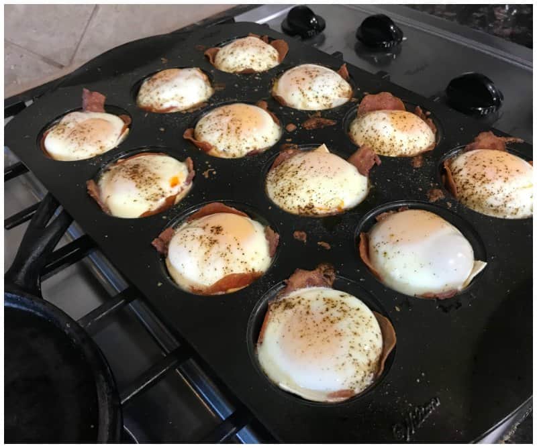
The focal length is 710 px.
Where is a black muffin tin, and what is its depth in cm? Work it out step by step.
Location: (223, 328)
Edge pixels: (45, 95), (529, 393)
Span in the image = √((529 - 45)² + (393 - 95)²) = 568 px
Actual span ≈ 34.8 cm
Distance = focal length × actual span / span in the image = 710 × 34.8 / 568 = 43.5 cm
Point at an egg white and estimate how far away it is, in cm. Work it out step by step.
Location: (320, 343)
Edge pixels: (261, 339), (382, 350)
Span in the image = √((382 - 261)² + (350 - 339)²) = 121 px
Actual span ≈ 7.0 cm
Distance = focal length × actual span / span in the image = 710 × 7.0 / 121 = 41.1 cm
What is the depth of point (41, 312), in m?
0.410
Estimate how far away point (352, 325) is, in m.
0.411
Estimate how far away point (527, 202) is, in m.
0.478
